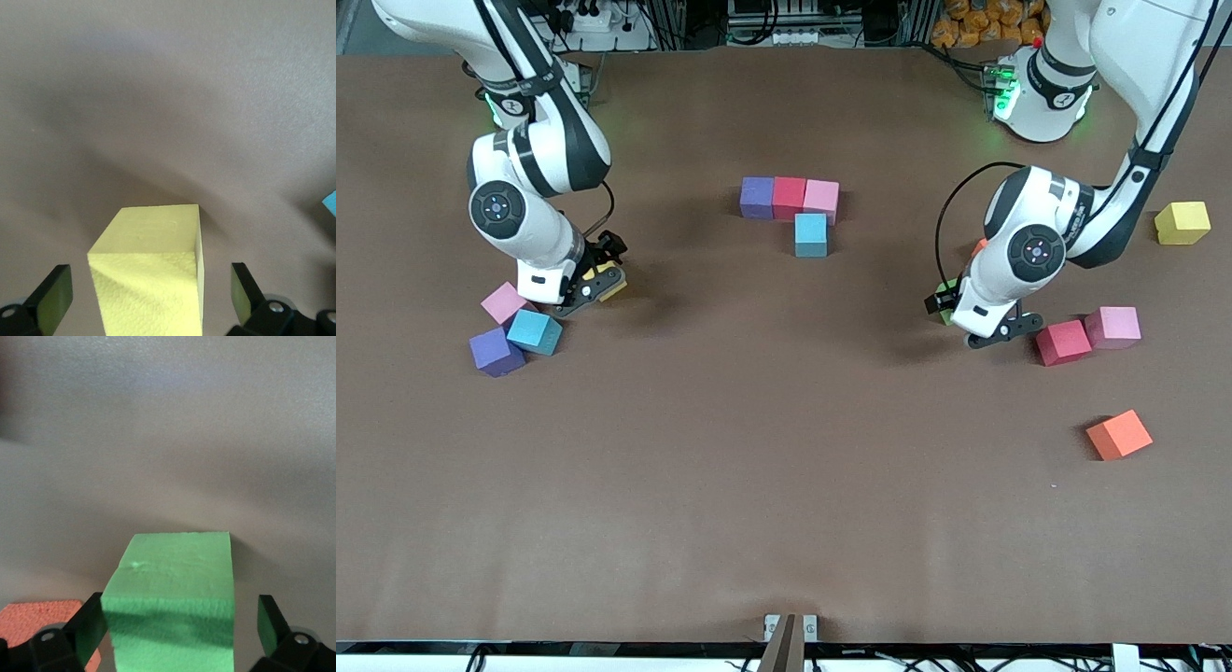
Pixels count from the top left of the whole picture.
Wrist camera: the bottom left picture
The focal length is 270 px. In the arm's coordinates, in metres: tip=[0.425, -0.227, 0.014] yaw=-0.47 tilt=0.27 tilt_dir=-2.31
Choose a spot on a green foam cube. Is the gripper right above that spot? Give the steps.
Green foam cube: pixel (171, 605)
Going straight down, the gripper lands at: (183, 609)
Error right in the image ≈ 0.002 m
Error up in the image ≈ 0.034 m
Image right, in the arm's axes = (cos(yaw), sin(yaw)) = (cos(-0.47), sin(-0.47)) = (0.892, -0.453)
Image up, in the arm's axes = (-sin(yaw), cos(yaw)) = (0.453, 0.892)
Move = error right · image right + error up · image up = 0.002 · (0.892, -0.453) + 0.034 · (0.453, 0.892) = (0.017, 0.029) m
Goal = tip + move = (0.425, -0.227) + (0.017, 0.029) = (0.442, -0.198) m
Distance to move = √(0.017² + 0.029²) = 0.034 m
Lined up (within 0.02 m)? 0.034 ≥ 0.02, so no
